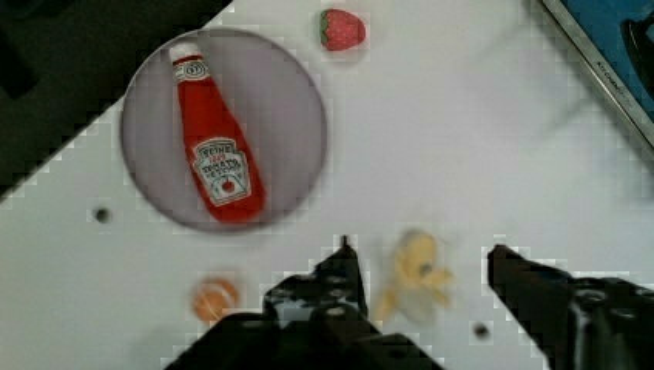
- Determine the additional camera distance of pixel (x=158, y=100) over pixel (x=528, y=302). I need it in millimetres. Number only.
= 398
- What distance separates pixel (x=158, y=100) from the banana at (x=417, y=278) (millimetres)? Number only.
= 373
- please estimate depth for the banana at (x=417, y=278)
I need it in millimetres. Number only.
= 590
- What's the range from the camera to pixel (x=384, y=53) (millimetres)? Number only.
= 588
